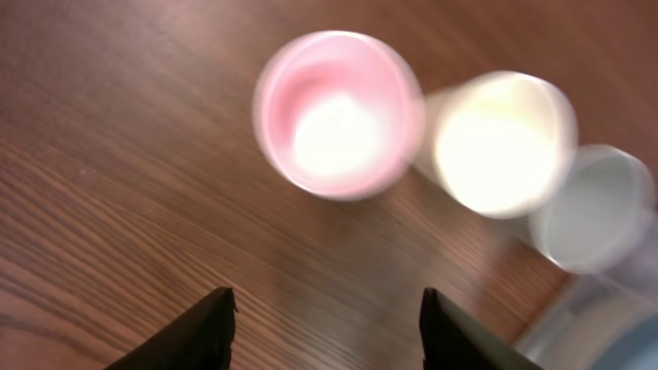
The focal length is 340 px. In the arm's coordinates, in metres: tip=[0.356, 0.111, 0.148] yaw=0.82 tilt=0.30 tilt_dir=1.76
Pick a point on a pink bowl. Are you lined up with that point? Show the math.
Pink bowl: pixel (339, 102)
Spot straight below the gripper: (289, 186)
Error right in the image ≈ 0.035 m
Error up in the image ≈ 0.062 m
Image right, in the arm's axes = (cos(yaw), sin(yaw)) = (cos(0.82), sin(0.82)) = (0.682, 0.731)
Image up, in the arm's axes = (-sin(yaw), cos(yaw)) = (-0.731, 0.682)
Move = error right × image right + error up × image up = 0.035 × (0.682, 0.731) + 0.062 × (-0.731, 0.682) = (-0.021, 0.068) m
New position = tip + move = (0.356, 0.111) + (-0.021, 0.068) = (0.335, 0.179) m
Distance to move = √((-0.021)² + 0.068²) = 0.071 m
Lined up (within 0.02 m)? 0.071 ≥ 0.02, so no
